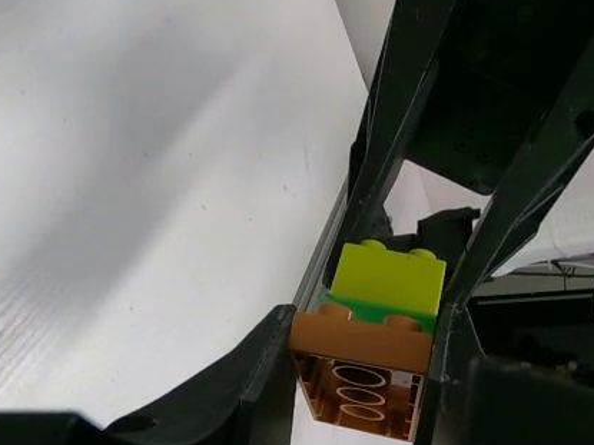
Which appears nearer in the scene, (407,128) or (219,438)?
(219,438)

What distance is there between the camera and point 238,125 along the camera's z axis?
47.8 cm

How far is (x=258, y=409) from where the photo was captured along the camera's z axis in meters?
0.09

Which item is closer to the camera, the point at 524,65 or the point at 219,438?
the point at 219,438

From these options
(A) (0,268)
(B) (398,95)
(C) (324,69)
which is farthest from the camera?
(C) (324,69)

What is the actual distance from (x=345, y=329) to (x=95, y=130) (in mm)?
266

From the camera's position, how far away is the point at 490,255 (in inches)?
6.65

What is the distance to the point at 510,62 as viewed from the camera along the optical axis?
0.612ft

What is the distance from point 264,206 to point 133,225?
0.511 feet

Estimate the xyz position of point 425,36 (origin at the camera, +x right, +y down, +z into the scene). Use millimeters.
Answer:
(39, -57, 172)

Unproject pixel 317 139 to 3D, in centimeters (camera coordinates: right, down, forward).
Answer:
(2.3, -8.8, 61.0)

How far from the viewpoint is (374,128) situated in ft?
0.59

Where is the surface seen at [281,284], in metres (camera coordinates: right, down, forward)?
(-0.013, 0.055, 0.502)

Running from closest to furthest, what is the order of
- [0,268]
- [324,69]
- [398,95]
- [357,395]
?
[357,395] → [398,95] → [0,268] → [324,69]

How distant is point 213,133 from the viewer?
1.463 feet

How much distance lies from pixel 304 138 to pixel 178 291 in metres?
0.25

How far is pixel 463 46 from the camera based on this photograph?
0.19 meters

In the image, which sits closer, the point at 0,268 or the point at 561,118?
the point at 561,118

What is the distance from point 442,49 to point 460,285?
7.7 centimetres

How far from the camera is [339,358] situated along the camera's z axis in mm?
120

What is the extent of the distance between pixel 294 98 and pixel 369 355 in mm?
481

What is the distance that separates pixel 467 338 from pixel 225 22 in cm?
42.5

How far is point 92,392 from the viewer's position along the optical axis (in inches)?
12.28
